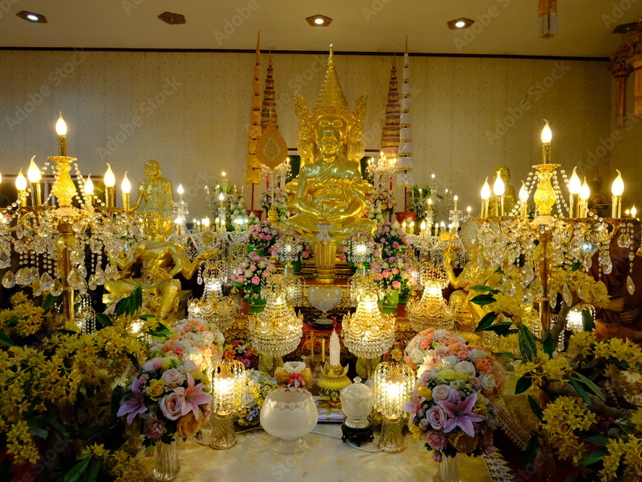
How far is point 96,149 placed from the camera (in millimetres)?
7284

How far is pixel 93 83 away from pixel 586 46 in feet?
26.5

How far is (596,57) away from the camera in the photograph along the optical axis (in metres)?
7.01

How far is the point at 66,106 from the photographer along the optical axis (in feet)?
23.8

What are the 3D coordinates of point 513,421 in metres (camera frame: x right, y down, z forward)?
(1.00, 0.93, 2.18)

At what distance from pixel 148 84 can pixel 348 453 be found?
22.9 ft

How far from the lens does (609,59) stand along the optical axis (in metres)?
6.98

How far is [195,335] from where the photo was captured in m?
2.26

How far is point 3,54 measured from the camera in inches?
282

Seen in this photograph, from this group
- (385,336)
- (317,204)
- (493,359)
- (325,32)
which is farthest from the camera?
(325,32)

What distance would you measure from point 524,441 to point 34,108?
331 inches

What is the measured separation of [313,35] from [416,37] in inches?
63.4

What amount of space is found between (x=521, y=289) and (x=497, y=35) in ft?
17.8

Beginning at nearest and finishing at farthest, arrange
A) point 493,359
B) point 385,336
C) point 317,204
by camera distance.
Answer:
point 493,359, point 385,336, point 317,204

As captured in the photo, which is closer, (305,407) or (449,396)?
(449,396)

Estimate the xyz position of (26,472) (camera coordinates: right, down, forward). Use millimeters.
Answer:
(-1110, 874, 1625)

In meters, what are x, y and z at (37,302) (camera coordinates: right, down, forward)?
(-1.59, 0.34, 2.42)

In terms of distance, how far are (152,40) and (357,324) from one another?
20.8 feet

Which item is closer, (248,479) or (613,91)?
(248,479)

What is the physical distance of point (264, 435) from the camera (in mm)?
2341

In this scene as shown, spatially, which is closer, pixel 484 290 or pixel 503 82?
pixel 484 290

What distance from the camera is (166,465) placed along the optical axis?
1.95 m

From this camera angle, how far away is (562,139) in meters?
7.18
